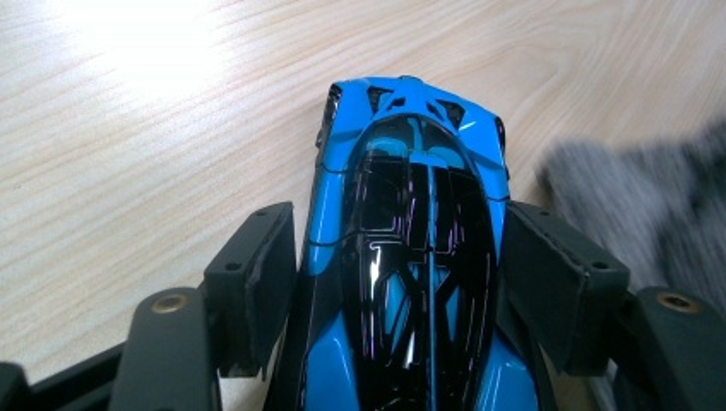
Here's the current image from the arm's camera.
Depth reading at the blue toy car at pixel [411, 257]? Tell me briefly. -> Approximately 3.3 inches.
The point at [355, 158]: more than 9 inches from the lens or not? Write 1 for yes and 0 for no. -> 0
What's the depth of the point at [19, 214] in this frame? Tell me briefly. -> Roughly 4.5 inches.
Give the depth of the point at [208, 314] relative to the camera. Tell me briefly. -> Looks like 2.5 inches.
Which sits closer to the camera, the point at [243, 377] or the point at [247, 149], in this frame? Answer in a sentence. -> The point at [243, 377] is closer.
